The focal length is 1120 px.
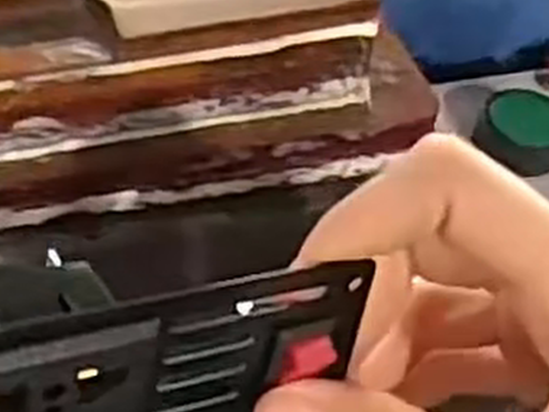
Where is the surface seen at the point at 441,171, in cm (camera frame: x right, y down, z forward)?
(3.1, -0.6, 21.5)

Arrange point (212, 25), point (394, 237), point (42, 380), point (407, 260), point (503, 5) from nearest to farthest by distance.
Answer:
1. point (42, 380)
2. point (394, 237)
3. point (407, 260)
4. point (212, 25)
5. point (503, 5)

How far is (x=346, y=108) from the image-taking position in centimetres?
33.4

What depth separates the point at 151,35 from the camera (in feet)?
0.978

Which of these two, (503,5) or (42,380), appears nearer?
(42,380)

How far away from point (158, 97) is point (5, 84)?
0.043 meters

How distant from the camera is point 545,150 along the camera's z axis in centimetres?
36.0

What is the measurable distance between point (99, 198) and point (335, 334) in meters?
0.113

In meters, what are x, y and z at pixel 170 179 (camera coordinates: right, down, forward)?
(-0.030, -0.008, 0.323)

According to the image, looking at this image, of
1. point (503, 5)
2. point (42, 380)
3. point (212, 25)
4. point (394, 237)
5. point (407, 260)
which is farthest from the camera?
point (503, 5)

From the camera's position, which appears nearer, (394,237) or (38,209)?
(394,237)

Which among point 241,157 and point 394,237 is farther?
point 241,157

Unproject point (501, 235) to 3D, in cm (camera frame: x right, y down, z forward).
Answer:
(4.2, 0.6, 21.4)

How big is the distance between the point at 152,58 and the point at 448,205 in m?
0.115

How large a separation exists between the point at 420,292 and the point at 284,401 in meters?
0.046

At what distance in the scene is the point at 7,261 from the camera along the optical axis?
309 millimetres

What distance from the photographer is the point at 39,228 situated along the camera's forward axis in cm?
31.5

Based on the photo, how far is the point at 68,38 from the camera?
30.1cm

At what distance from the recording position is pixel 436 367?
0.268 m

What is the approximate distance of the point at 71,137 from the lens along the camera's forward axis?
311 mm

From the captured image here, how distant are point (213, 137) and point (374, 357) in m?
0.099

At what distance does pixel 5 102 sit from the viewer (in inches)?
11.55
